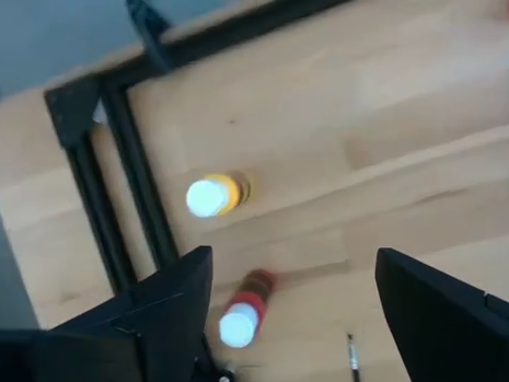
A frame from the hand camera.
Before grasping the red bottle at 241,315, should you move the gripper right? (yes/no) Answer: No.
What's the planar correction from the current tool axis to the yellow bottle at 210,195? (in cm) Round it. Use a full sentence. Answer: The in-plane displacement from the gripper axis to the yellow bottle at 210,195 amounts to 5 cm to the left and 3 cm down.
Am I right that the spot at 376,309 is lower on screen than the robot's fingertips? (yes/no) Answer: Yes.
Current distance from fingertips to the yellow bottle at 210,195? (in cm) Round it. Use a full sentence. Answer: Measured from the fingertips, the yellow bottle at 210,195 is 15 cm away.
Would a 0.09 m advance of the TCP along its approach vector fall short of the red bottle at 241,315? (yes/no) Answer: Yes.
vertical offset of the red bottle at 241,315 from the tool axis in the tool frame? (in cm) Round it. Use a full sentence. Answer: The TCP, moving up or down in the gripper's own frame to center on the red bottle at 241,315, needs to go 12 cm down.
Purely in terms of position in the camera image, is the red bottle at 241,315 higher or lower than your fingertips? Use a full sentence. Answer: The red bottle at 241,315 is lower in the camera image.
